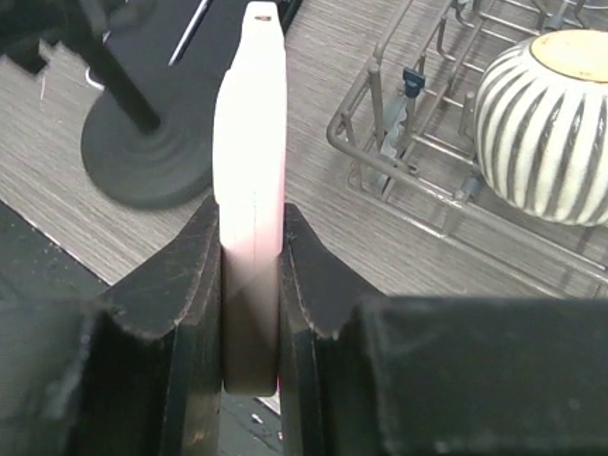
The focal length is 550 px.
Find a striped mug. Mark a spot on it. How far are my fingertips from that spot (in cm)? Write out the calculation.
Where the fingertips would meet: pixel (250, 215), depth ≈ 14.9 cm
Striped mug: pixel (589, 120), depth ≈ 24.0 cm
Forward = object depth − fingertip depth = 24.0 − 14.9 = 9.1 cm
Right of the fingertips ≈ 14.7 cm
Down from the fingertips ≈ -3.0 cm
Distance = √(forward² + right² + down²) = √(9.1² + 14.7² + (-3.0)²) = 17.5 cm
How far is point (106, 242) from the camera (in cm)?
42.8
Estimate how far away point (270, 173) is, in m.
0.102
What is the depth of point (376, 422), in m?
0.033
